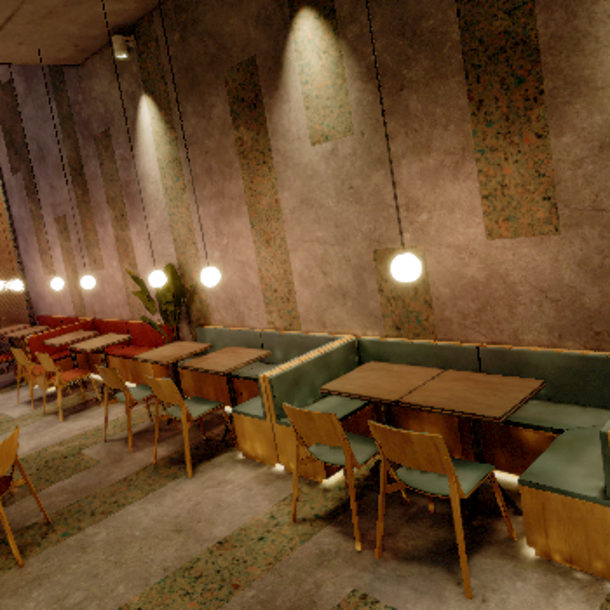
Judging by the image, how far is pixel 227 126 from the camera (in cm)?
583

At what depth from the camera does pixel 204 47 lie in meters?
5.75

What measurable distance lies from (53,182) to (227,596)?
7.80 m

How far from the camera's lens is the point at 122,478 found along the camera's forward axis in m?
4.85

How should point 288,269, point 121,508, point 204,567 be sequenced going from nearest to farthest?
point 204,567 < point 121,508 < point 288,269

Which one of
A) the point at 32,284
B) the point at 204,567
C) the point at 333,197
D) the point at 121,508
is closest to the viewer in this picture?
the point at 204,567

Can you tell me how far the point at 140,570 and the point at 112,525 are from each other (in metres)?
0.68

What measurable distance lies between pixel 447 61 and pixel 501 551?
10.7ft

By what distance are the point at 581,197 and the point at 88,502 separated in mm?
4303

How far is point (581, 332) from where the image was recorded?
13.5 ft

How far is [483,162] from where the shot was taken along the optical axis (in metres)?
4.23

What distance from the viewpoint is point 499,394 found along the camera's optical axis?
365cm

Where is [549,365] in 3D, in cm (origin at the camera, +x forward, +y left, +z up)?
(422, -165, -40)

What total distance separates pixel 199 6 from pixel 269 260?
2792 mm

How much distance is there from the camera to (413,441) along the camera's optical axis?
310cm

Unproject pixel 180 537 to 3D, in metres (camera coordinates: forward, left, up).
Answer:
(3.87, 0.89, -1.61)

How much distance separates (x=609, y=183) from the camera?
378 centimetres

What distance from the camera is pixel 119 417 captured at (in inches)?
253

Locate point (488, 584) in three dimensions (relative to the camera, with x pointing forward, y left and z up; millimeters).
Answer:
(3184, -924, -1454)

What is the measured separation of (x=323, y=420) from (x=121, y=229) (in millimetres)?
5392

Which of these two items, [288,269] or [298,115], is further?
[288,269]

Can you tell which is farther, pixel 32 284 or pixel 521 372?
pixel 32 284

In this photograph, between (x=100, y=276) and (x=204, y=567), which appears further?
(x=100, y=276)
